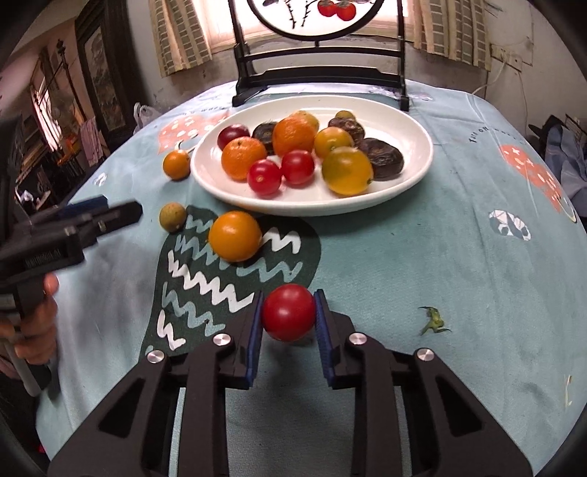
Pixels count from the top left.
> Which thirds line would the white plate at x=382, y=121 have to cross the centre of the frame to reach: left or right?
A) right B) left
B)
> Sorting by position in the frame with the lowest in the image listed first, which of the small orange fruit at x=235, y=236 or the red tomato at x=288, y=312 comes first?
A) the red tomato B) the small orange fruit
A)
